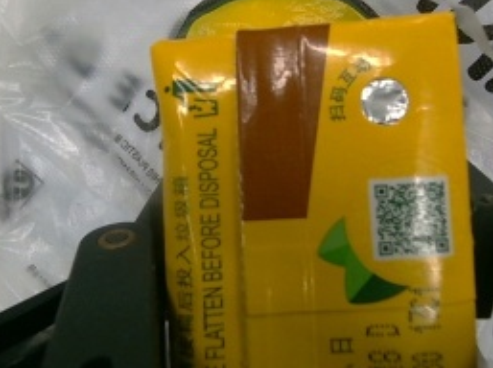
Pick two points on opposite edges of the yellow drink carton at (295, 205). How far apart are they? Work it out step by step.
Real size ≈ 5.0 cm
Edges: (164, 213), (468, 196)
Size in pixels = sqrt((468 - 164)^2 + (213 - 196)^2) = 304 px
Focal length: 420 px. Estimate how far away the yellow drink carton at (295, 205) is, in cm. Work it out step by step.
Depth = focal length * real size / size in pixels = 420 * 5.0 / 304 = 6.9 cm
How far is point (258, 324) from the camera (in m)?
0.07
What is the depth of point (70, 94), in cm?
15.8
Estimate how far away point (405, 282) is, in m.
0.07
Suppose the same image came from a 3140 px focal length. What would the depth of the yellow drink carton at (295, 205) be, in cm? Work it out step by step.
Depth = focal length * real size / size in pixels = 3140 * 5.0 / 304 = 51.6 cm
